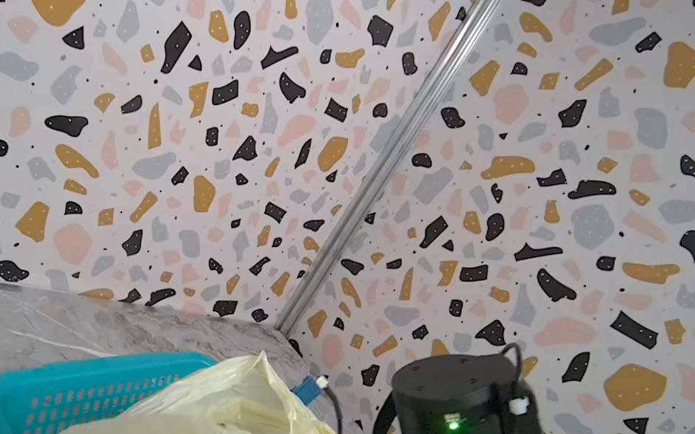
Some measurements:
Query: how much farther is pixel column 368, row 225 compared to pixel column 64, row 113
Use a full sentence.
Result: Measured from the camera, pixel column 368, row 225 sits behind pixel column 64, row 113 by 45.5 cm.
Query: I'd like to know the distance between pixel column 118, row 80 and pixel column 64, row 113. Use a full sentence.
Result: The distance from pixel column 118, row 80 to pixel column 64, row 113 is 7.5 cm.
Query: From the camera's point of view, is pixel column 205, row 157 or pixel column 130, row 52 farther away? Use a full sentence.
Result: Comparing how far pixel column 130, row 52 and pixel column 205, row 157 are from the camera, the farther is pixel column 205, row 157.
Query: Need to know if pixel column 597, row 197 is further from the camera than pixel column 118, row 80.
Result: Yep
Query: Along the viewing direction, how far away is pixel column 596, row 277? Use a full sentence.
Result: Looking through the camera, pixel column 596, row 277 is about 82.0 cm away.
Query: Measure pixel column 596, row 277 to pixel column 205, row 157, straight line. Use a full sentence.
Result: From pixel column 596, row 277 to pixel column 205, row 157 it is 59.1 cm.
Query: What distance is there between pixel column 368, row 225 and pixel column 130, row 52? Use a full sentence.
Result: The distance separating pixel column 368, row 225 and pixel column 130, row 52 is roughly 55.6 cm.
